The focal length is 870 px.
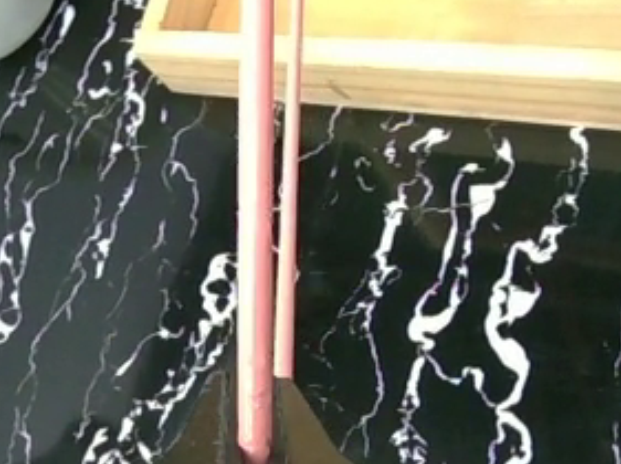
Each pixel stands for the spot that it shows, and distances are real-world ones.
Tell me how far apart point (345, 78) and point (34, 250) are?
9.57 inches

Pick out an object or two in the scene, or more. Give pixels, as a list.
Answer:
- bare pink hanger (257, 71)

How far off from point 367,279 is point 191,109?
17.6cm

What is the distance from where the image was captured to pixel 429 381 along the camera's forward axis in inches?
17.68

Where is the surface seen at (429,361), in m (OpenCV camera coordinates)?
(0.062, 0.068, 0.453)

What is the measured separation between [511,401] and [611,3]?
0.22 m

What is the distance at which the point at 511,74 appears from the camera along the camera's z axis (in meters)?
0.44

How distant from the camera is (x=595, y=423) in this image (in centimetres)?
41.4

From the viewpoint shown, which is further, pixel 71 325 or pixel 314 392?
pixel 71 325

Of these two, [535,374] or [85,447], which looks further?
[85,447]

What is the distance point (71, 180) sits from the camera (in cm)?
58.5

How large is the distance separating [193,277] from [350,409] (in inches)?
5.15

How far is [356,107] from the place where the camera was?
0.52 meters

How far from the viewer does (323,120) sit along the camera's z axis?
0.53 m

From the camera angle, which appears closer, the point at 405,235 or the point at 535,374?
the point at 535,374

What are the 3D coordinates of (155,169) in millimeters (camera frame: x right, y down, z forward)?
(-101, -41, 563)

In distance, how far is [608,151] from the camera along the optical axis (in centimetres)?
45.9

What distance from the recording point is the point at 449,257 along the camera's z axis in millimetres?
469
